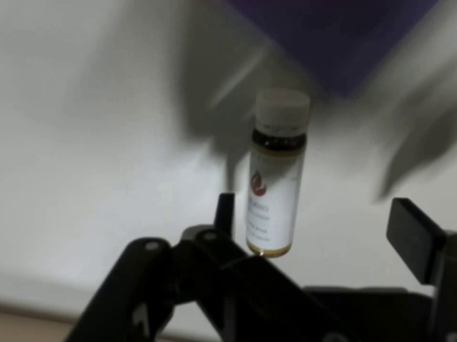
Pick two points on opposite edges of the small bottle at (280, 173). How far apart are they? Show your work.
Actual span ≈ 2.3 cm
Edges: (249, 170), (301, 176)
Span in the image = √((301 - 249)² + (176 - 170)²) = 52 px
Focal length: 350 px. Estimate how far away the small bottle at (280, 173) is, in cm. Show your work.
Distance from the camera = focal length · actual span / span in the image = 350 · 2.3 / 52 = 15.5 cm
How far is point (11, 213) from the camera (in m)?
0.184
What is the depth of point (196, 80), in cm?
15.2
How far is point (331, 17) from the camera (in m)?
0.141
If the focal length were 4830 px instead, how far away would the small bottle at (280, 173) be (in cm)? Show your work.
Distance from the camera = focal length · actual span / span in the image = 4830 · 2.3 / 52 = 213.6 cm
